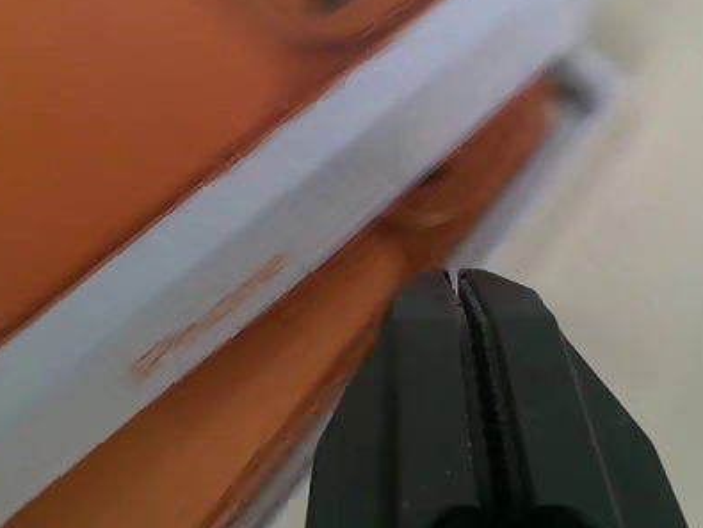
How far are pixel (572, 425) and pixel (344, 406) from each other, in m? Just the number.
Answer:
0.022
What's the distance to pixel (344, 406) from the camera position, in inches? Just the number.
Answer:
2.7
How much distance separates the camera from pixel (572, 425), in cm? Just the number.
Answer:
6.3
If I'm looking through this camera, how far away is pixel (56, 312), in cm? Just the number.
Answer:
9.1
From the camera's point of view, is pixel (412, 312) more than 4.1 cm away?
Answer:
Yes
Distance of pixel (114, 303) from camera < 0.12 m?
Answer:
Yes
